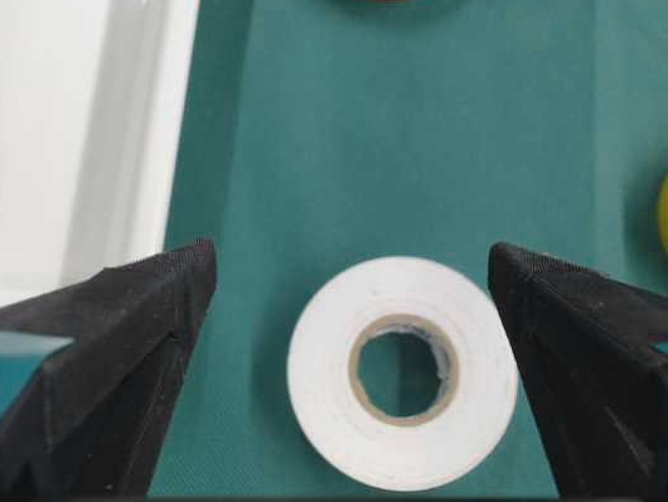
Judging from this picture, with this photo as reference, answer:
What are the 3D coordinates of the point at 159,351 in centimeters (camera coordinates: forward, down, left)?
(14.1, 1.8, 3.1)

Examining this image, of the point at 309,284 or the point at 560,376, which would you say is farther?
the point at 309,284

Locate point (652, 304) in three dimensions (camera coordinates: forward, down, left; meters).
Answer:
(0.115, 0.008, -0.046)

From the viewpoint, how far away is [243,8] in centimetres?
31.6

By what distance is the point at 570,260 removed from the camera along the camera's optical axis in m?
0.30

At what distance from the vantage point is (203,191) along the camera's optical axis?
29.6 cm

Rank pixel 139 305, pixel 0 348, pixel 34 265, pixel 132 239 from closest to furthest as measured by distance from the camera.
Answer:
pixel 0 348, pixel 139 305, pixel 132 239, pixel 34 265

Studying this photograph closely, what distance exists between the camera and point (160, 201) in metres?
0.25

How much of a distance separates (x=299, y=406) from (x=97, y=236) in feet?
0.32

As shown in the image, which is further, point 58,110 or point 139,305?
point 58,110

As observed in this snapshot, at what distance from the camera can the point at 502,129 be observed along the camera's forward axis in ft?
1.02

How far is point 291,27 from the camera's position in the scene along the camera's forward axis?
1.036 feet

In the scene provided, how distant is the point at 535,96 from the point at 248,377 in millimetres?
155

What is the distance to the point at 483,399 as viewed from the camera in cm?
26.4

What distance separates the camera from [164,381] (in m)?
0.14

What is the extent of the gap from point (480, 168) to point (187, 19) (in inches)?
4.78

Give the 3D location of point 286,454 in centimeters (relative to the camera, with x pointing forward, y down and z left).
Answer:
(27.5, 6.9, 1.6)

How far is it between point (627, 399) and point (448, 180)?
208 millimetres

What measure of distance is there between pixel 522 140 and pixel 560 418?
0.638ft

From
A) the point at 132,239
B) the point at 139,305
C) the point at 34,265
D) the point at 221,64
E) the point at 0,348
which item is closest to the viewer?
the point at 0,348

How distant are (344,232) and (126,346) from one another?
182 mm

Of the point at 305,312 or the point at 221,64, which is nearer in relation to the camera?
the point at 305,312

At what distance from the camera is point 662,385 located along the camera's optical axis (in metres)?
0.09
